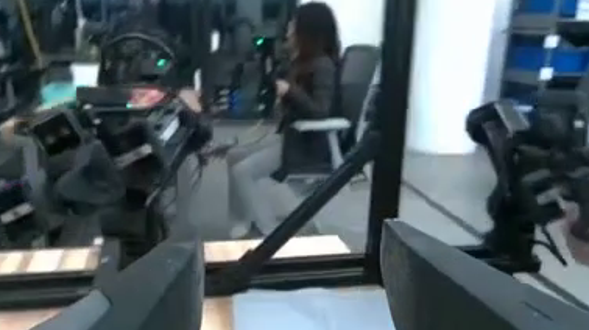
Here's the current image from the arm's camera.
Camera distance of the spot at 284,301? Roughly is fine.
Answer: About 72 cm.
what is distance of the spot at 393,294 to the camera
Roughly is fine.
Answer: About 10 cm.
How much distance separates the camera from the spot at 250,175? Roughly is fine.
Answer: About 260 cm.
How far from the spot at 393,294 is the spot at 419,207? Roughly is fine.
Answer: About 337 cm.
